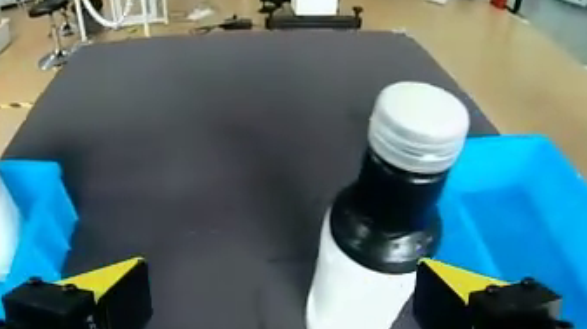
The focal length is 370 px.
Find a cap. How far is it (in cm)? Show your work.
Pixel: (417, 122)
Endpoints: (373, 114), (464, 141)
Size in pixels = √((464 - 373)² + (141 - 114)²) = 95 px
Actual size ≈ 3.7 cm
Distance = focal length × actual size / size in pixels = 370 × 3.7 / 95 = 14.4 cm
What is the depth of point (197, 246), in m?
0.309
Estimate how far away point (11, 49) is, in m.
2.263
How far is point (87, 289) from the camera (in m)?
0.074
